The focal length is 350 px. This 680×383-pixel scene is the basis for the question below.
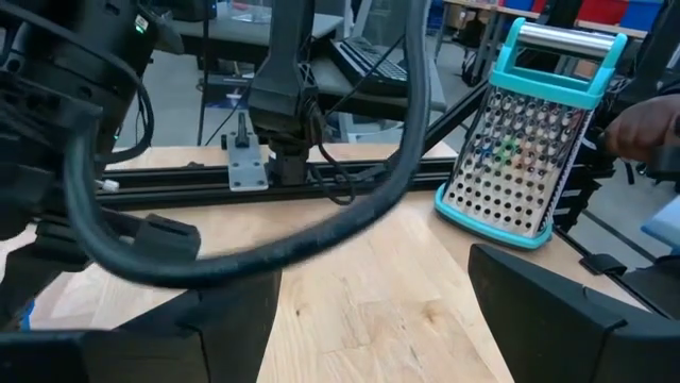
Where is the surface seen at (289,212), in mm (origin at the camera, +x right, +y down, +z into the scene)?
(-71, 23, 462)

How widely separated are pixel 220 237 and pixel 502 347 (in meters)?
0.36

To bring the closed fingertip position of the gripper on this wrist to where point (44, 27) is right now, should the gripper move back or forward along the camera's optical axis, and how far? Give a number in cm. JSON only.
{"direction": "forward", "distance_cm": 4.6}

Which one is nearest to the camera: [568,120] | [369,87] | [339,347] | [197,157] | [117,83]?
[117,83]

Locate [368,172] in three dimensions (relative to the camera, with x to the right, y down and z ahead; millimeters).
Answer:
(39, -34, 528)

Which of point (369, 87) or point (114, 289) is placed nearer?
point (114, 289)

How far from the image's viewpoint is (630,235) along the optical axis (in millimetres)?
1788

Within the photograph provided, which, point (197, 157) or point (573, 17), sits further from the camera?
point (197, 157)

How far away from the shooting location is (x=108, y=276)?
33.6cm

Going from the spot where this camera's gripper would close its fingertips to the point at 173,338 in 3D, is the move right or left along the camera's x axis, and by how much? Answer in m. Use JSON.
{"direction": "left", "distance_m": 0.036}

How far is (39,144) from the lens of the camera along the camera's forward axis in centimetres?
12.8

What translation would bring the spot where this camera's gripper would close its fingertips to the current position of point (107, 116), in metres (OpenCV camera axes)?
(-0.137, -0.061, 0.074)

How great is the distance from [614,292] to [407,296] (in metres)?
0.25

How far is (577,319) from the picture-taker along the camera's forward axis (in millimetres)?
64

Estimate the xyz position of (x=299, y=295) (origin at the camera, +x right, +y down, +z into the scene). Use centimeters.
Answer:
(-4.4, 10.0, 34.5)

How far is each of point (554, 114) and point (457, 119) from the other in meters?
0.13

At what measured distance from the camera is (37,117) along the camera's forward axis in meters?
0.14

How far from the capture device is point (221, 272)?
6.8 cm

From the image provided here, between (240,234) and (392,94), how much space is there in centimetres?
50.4

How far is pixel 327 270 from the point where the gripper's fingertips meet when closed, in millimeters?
278

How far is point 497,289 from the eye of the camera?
0.09 m

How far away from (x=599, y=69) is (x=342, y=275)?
34.2 cm

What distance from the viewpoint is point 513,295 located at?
8.3 centimetres

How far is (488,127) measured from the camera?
0.42 m

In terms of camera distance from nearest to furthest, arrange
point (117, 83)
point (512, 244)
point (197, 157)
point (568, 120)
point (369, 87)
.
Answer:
point (117, 83) → point (568, 120) → point (512, 244) → point (197, 157) → point (369, 87)

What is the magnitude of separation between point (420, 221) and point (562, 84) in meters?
0.23

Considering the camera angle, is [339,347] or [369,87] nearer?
[339,347]
